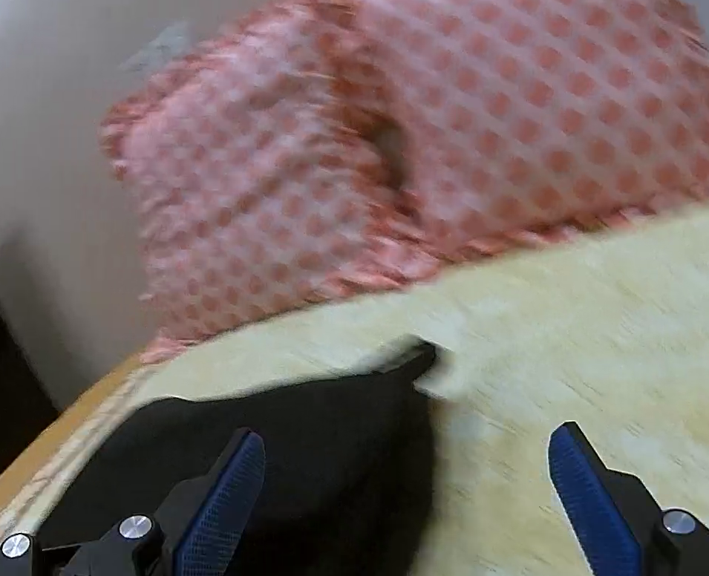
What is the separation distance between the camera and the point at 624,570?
5.9 centimetres

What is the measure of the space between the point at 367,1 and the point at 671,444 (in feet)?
1.84

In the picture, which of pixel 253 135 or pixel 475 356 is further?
pixel 253 135

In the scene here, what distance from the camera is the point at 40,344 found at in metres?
1.09

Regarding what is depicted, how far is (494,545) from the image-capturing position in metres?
0.16

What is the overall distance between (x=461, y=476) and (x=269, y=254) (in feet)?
1.41

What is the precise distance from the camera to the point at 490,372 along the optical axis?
0.28m

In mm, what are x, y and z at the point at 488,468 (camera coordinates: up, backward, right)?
(-85, -199, 62)

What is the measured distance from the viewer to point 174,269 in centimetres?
65.0

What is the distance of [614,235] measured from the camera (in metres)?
0.38

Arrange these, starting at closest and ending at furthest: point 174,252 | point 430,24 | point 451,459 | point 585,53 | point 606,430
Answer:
point 606,430
point 451,459
point 585,53
point 430,24
point 174,252

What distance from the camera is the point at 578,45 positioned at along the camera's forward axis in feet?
1.21

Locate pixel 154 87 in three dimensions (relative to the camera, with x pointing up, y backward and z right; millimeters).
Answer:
(343, -682, -349)

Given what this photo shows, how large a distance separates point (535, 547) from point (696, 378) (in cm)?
12.0

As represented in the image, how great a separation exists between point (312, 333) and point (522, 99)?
0.33 m

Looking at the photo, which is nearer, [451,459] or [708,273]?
[451,459]

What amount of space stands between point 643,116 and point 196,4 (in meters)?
0.67

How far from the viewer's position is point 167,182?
2.106ft

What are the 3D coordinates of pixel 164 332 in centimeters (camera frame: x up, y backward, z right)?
(-6.8, -70.7, -31.2)

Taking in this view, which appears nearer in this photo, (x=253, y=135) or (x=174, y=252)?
(x=253, y=135)

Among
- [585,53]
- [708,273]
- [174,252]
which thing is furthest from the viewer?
[174,252]

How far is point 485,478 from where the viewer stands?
0.19m

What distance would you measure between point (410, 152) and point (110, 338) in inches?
32.15
